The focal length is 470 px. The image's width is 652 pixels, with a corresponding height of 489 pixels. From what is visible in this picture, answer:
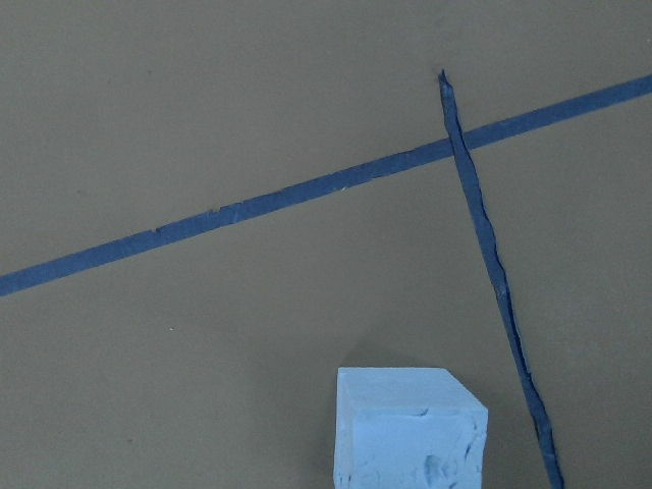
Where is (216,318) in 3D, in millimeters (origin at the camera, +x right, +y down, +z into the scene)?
(-52, 33, 222)

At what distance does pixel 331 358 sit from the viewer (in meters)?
0.226

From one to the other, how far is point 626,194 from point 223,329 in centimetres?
20.2

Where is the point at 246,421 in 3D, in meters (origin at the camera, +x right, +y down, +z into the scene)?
(-0.038, 0.082, 0.225)

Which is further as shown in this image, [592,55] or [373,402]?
[592,55]

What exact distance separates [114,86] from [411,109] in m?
0.139

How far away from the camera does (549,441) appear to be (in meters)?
0.229

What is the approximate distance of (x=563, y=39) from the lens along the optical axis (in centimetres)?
22.4

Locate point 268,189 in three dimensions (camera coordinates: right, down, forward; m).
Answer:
(-0.027, -0.027, 0.224)

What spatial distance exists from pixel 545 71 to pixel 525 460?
0.612ft

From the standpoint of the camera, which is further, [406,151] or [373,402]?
[406,151]

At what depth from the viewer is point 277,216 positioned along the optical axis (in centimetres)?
22.4

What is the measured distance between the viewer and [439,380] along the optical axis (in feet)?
0.676

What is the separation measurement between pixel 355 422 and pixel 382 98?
0.145 metres

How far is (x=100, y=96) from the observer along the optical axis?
0.720 feet

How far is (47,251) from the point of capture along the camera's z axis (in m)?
0.223

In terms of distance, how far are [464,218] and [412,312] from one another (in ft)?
0.167

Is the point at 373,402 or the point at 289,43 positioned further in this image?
the point at 289,43

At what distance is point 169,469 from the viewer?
227mm

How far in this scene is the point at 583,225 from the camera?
226 millimetres

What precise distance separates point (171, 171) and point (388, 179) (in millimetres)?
102
